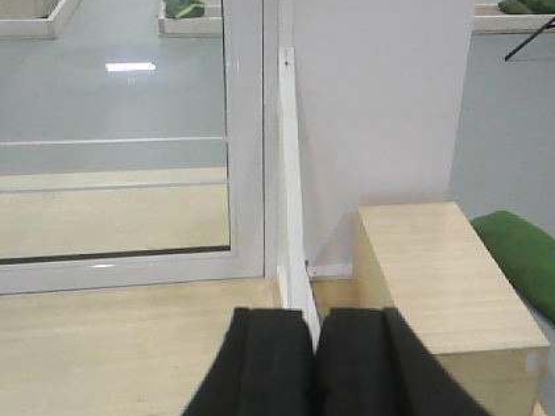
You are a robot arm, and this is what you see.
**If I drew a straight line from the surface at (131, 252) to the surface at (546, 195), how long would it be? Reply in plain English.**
In the real scene, the surface at (131, 252) and the surface at (546, 195) are separated by 1322 millimetres, point to point.

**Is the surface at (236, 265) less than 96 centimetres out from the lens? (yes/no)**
no

